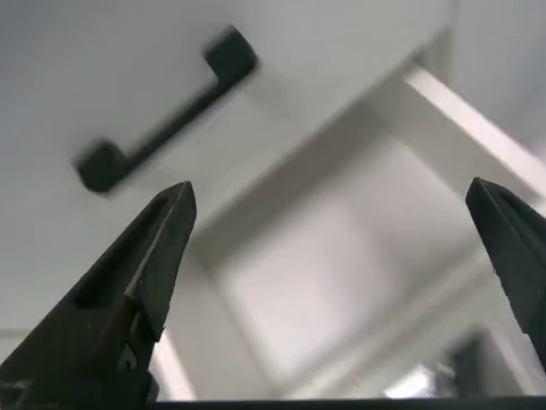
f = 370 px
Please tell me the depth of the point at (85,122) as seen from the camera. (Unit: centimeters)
It's 16.9 centimeters away.
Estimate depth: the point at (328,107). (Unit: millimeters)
252 millimeters from the camera.
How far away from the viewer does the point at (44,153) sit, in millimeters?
169 millimeters, roughly.
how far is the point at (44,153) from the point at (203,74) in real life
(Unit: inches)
I'd say 3.0 inches.
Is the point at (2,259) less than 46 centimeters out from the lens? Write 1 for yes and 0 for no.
1
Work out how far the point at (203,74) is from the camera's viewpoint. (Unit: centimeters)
Approximately 18.2 centimeters.
